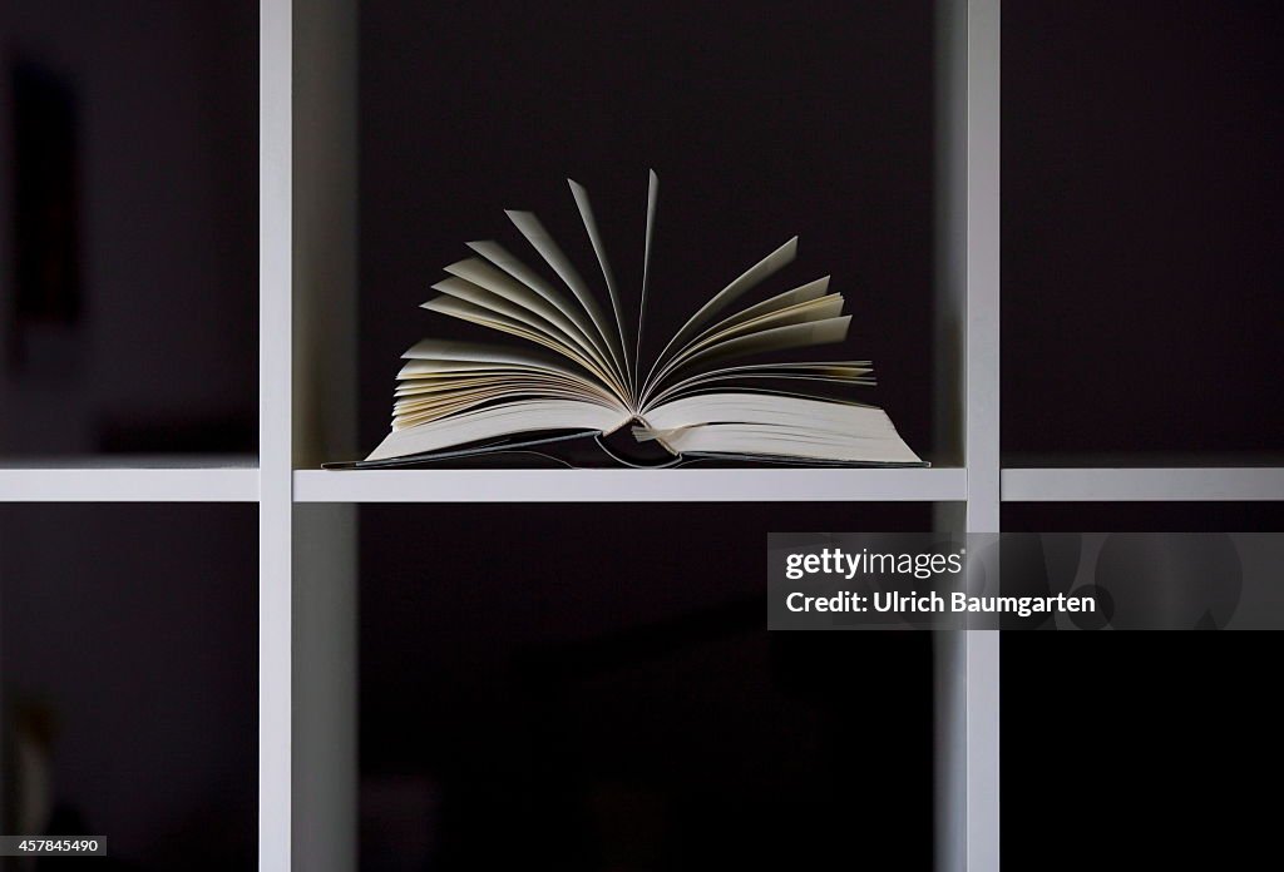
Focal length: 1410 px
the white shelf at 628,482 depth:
27.6 inches.
